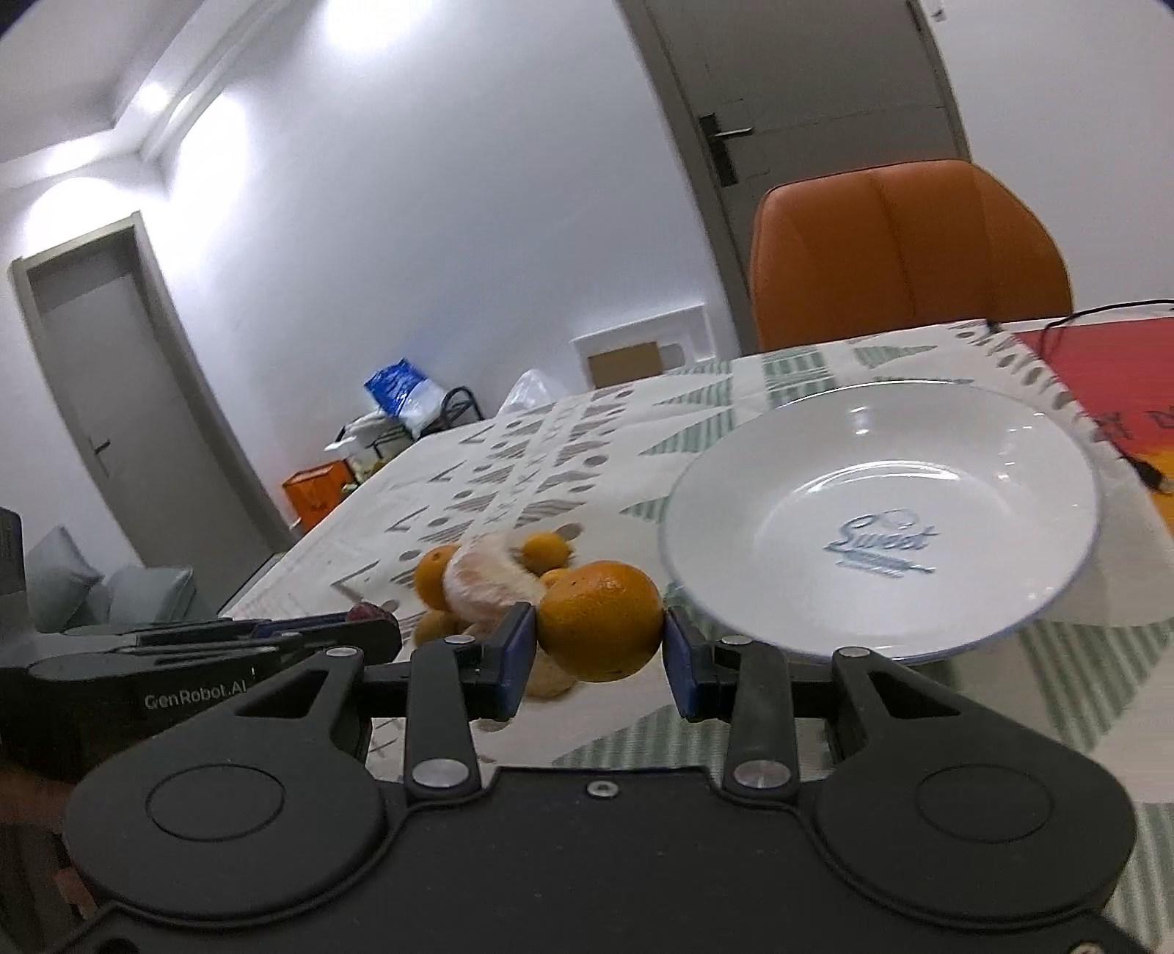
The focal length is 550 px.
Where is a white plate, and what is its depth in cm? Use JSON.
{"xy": [910, 521], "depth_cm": 23.8}
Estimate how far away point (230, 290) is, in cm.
209.7
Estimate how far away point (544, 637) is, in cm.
12.9
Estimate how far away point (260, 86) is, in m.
1.51
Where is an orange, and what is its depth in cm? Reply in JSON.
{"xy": [601, 621], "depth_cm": 12.5}
